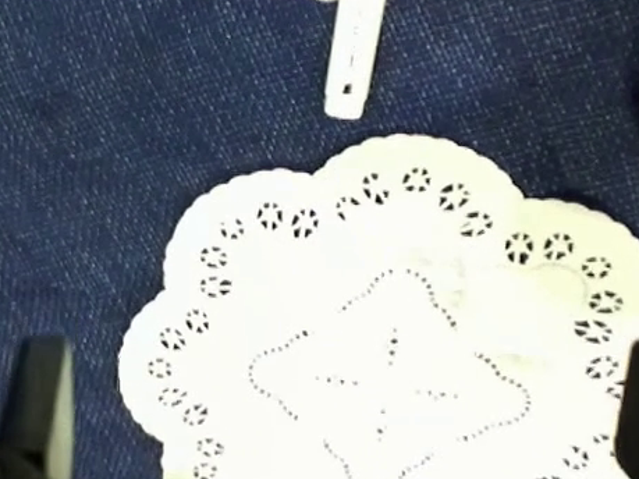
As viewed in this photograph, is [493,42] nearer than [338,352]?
Yes

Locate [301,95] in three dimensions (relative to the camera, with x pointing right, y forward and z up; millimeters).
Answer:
(-8, 417, 58)

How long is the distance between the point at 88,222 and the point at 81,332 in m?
0.061

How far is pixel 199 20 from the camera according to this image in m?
0.404

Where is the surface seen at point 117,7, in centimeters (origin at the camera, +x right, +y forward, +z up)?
(-8.1, 40.3, 9.3)

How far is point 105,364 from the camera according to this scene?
48.8 centimetres

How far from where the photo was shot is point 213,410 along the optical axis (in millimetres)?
487

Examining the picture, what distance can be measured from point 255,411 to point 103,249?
10.6 centimetres

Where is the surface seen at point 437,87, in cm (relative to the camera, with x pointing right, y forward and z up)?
(4.4, 41.3, 5.9)

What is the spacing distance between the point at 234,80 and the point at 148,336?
0.131m

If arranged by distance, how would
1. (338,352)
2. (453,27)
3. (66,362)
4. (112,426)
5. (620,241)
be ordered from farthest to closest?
(112,426) → (338,352) → (620,241) → (453,27) → (66,362)

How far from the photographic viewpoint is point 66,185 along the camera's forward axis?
0.443 m

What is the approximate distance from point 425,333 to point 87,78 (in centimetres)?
18.4

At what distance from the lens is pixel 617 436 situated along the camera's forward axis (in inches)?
6.62

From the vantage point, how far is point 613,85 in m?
0.407

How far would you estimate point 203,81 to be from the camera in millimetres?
416

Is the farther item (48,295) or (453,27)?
(48,295)

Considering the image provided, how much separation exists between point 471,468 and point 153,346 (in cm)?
15.9

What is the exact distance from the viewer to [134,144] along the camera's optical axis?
1.413ft

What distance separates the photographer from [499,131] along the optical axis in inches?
16.48

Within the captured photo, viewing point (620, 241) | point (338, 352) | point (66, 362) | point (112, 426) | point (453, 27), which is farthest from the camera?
point (112, 426)

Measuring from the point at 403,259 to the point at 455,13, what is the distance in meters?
0.105
